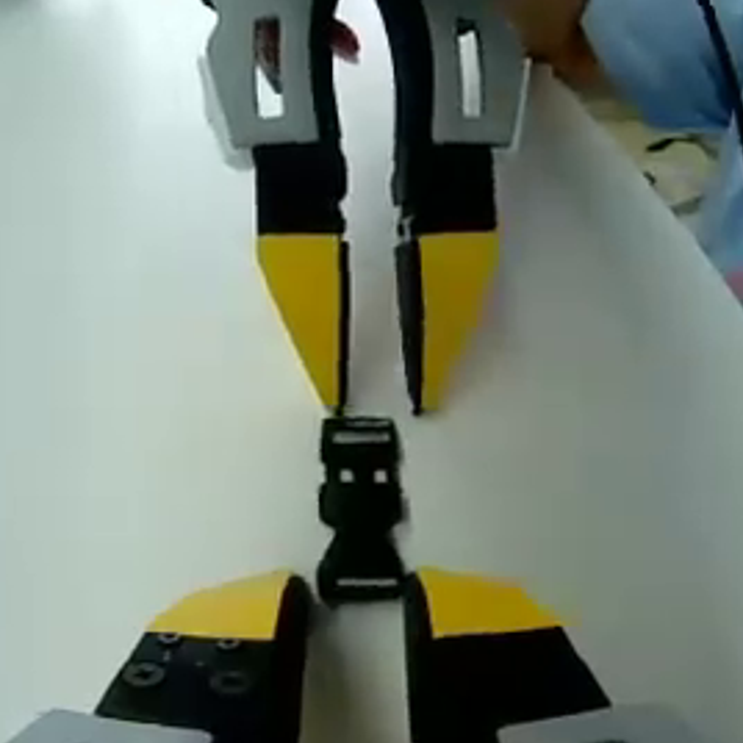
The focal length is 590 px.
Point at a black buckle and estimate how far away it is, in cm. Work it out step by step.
Pixel: (361, 450)
Opposite edges: (320, 511), (403, 511)
Span in the image = 403 - 320 = 83 px
Actual span ≈ 2.1 cm
Distance = focal length * actual span / span in the image = 590 * 2.1 / 83 = 14.9 cm
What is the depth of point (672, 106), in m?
0.30
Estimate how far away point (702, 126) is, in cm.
30.0
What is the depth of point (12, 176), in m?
0.28
